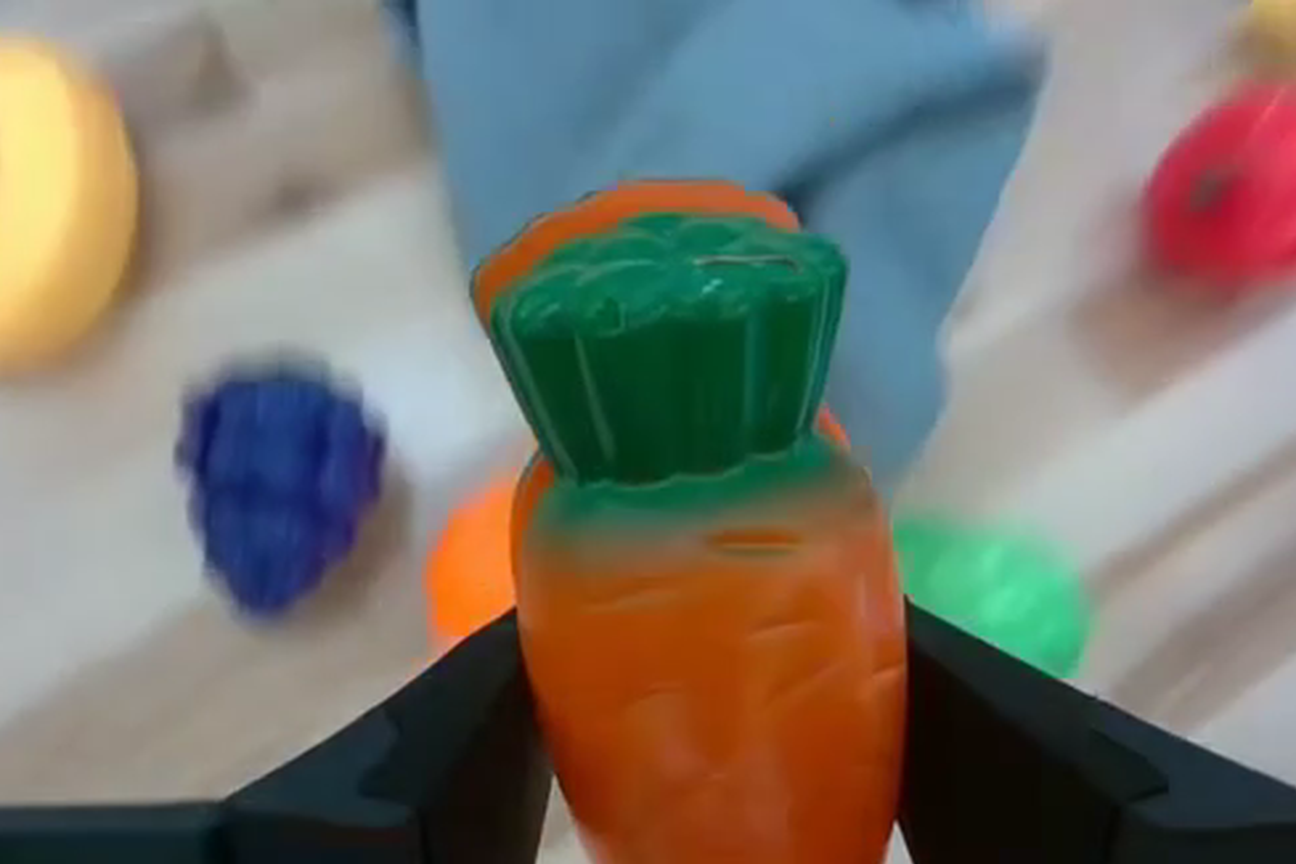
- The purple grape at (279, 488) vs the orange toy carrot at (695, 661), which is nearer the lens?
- In the depth comparison of the purple grape at (279, 488) and the orange toy carrot at (695, 661), the closer one is the orange toy carrot.
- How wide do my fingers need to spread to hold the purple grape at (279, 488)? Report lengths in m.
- Width-wise, the purple grape at (279, 488) comes in at 0.049 m.
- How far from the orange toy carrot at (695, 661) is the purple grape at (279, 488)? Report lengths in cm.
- The distance separating the purple grape at (279, 488) and the orange toy carrot at (695, 661) is roughly 15.6 cm.
